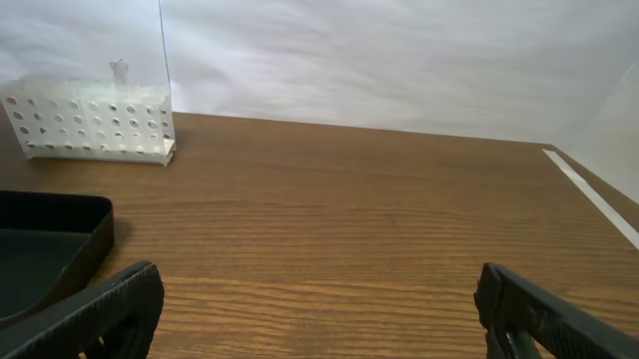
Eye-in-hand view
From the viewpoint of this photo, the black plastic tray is 30.8 centimeters away.
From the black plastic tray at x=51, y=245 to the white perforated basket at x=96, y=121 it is 17.6 centimeters.
